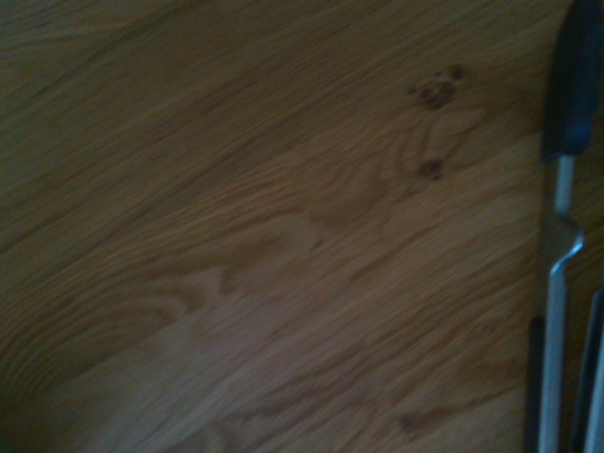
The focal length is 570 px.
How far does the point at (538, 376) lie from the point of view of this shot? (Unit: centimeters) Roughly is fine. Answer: 27
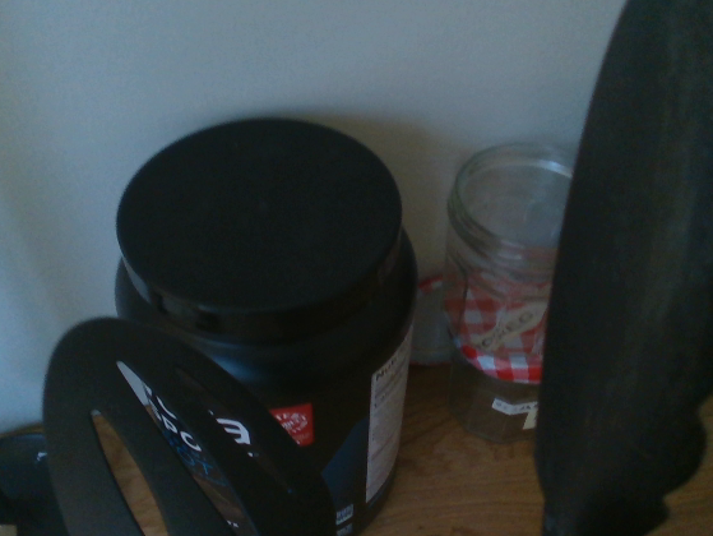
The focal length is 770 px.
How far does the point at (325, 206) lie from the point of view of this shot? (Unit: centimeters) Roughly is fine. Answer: 30
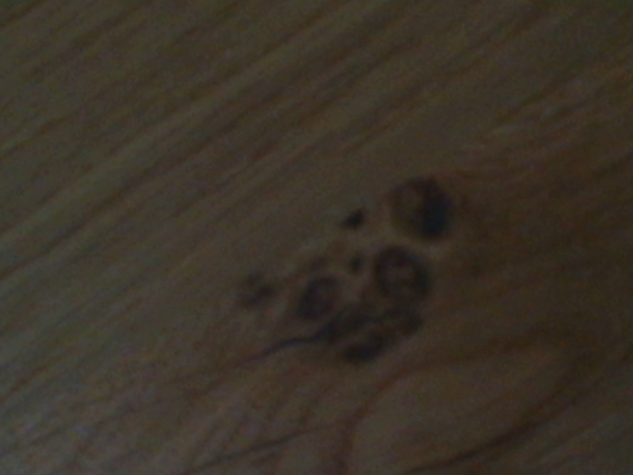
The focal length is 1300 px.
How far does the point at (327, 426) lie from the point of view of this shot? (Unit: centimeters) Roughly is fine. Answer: 16
